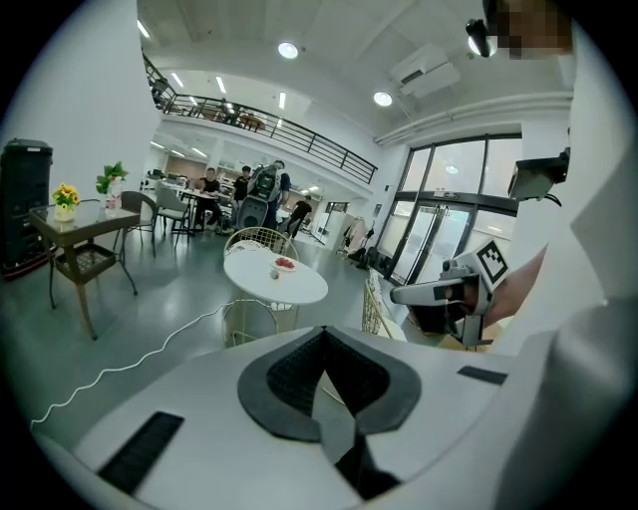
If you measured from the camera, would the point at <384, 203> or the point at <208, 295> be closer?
Looks like the point at <208, 295>.
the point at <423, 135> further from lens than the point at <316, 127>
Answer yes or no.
No.
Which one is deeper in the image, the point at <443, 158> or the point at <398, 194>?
My answer is the point at <398, 194>.
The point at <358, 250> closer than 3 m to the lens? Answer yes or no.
No.
